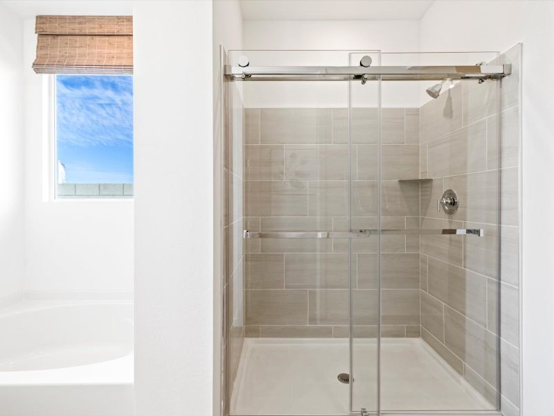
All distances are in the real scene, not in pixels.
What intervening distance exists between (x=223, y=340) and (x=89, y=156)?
5.66 feet

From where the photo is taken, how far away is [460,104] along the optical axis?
1.49m

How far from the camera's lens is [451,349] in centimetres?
150

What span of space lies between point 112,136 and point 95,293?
42.5 inches

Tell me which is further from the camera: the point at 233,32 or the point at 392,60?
the point at 233,32

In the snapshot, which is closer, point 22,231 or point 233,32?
point 233,32

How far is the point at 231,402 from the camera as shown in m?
1.47

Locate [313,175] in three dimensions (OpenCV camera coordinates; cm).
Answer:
(16, -14, 147)

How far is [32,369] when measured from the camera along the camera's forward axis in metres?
2.02

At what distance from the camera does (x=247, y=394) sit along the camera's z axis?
1.49m

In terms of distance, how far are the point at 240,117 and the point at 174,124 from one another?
1.10ft

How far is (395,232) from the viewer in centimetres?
148

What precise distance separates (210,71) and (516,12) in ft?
4.22

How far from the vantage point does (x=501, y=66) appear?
1461 mm

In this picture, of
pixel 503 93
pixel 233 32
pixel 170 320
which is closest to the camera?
pixel 170 320

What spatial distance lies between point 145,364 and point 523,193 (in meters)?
1.65

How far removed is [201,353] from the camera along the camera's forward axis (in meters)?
1.25

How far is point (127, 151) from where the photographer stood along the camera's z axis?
2.38 m

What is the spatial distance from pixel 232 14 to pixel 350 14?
95cm

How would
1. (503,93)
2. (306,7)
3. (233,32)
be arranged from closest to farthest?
(503,93)
(233,32)
(306,7)

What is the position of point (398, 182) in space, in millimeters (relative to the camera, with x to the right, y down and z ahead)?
(528, -113, 1465)

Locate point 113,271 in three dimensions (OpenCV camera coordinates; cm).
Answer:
(-109, 42, 225)

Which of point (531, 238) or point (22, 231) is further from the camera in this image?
point (22, 231)
